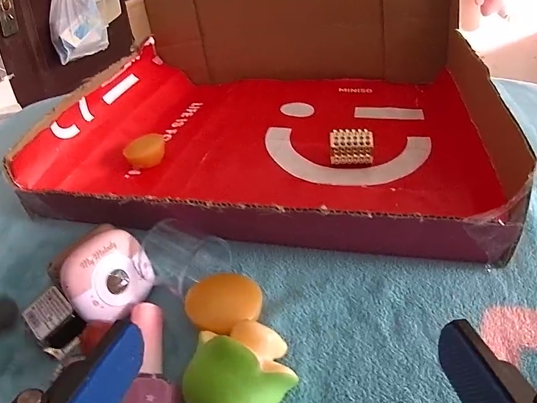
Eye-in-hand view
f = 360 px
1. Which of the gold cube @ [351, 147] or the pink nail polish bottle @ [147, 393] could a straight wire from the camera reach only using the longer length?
the gold cube
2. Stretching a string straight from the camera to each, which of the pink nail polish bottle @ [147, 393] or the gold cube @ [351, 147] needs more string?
the gold cube
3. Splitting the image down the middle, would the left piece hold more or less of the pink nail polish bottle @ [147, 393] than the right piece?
more
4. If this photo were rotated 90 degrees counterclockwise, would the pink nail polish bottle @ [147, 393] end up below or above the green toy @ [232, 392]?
below
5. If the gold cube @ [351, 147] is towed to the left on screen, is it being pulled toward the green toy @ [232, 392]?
yes
